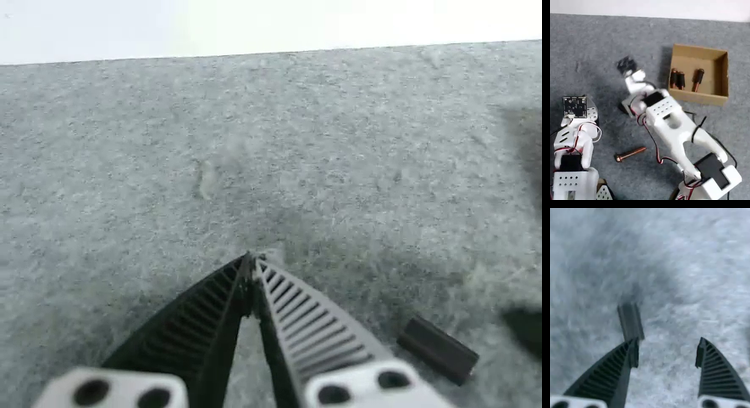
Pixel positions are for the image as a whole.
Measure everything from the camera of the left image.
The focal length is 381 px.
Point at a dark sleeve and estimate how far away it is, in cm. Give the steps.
Pixel: (435, 348)
Edge pixels: (428, 364), (447, 335)
Size in the image = √((447 − 428)² + (364 − 335)²) = 35 px
Actual size ≈ 1.7 cm
Distance from the camera = focal length × actual size / size in the image = 381 × 1.7 / 35 = 18.5 cm
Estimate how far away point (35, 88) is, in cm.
40.4
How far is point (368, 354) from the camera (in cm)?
8.2
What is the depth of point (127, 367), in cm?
7.8
